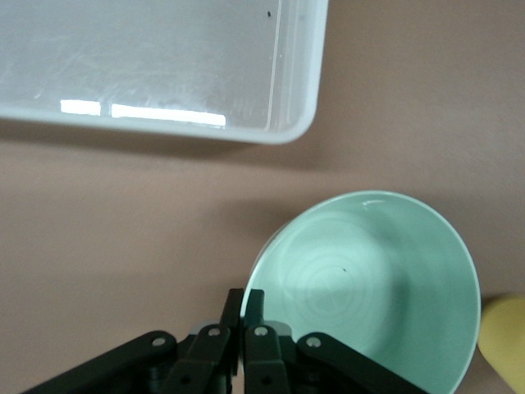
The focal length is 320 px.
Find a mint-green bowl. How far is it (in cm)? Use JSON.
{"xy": [371, 270], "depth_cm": 18.7}
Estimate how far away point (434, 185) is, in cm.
22.5
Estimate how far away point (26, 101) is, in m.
0.216
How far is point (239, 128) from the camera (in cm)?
21.9
